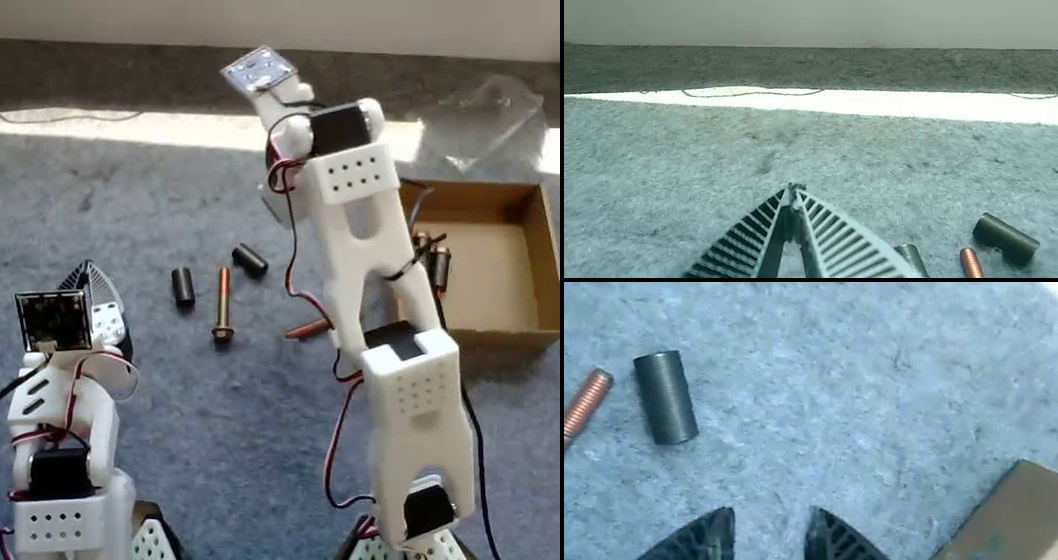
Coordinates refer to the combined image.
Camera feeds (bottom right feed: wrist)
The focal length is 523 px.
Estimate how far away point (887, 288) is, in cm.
21.1
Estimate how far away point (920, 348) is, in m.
0.216
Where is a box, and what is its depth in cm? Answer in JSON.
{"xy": [1006, 519], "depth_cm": 20.6}
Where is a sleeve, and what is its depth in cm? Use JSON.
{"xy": [665, 395], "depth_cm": 19.7}
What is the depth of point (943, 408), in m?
0.221
